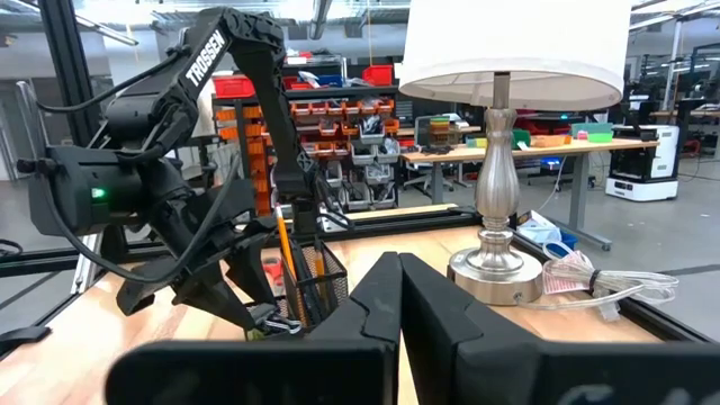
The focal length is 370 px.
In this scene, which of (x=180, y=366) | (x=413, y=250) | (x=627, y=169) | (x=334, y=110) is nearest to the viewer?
(x=180, y=366)

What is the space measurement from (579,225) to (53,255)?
3.161 meters

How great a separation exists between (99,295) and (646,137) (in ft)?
12.844

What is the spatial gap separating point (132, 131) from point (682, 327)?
60.2 centimetres

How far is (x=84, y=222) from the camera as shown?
0.295m

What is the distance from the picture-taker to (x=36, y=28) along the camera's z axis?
450.3 centimetres

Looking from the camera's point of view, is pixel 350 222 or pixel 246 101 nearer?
pixel 350 222

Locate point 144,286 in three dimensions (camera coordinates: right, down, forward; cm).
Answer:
(-17.7, 6.5, 29.2)

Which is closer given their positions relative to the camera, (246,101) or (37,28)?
(246,101)

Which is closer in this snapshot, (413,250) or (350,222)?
(413,250)

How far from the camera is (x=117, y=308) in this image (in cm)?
51.0

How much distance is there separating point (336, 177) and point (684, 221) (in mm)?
3016

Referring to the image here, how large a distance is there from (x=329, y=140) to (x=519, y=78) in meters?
1.826

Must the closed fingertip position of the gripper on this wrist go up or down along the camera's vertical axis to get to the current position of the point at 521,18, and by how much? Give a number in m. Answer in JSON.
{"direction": "up", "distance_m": 0.216}

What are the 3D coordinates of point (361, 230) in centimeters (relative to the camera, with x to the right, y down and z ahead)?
(-0.3, 4.8, 73.4)

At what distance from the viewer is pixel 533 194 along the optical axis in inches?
154.53

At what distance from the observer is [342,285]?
364mm

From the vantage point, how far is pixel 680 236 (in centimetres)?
273.6

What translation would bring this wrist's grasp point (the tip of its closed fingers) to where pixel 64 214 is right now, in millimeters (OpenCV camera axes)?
(-252, -12, 181)

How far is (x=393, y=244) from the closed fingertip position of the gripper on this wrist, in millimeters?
589

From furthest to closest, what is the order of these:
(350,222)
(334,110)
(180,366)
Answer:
(334,110) → (350,222) → (180,366)

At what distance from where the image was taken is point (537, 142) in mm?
2438

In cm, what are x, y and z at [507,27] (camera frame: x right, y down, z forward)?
(15.4, -19.0, 38.3)

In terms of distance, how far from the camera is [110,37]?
4.558m

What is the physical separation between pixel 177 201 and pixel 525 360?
14.65 inches

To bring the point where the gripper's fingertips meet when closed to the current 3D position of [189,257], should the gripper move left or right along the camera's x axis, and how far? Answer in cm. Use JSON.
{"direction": "left", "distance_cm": 16.6}

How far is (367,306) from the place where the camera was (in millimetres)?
70
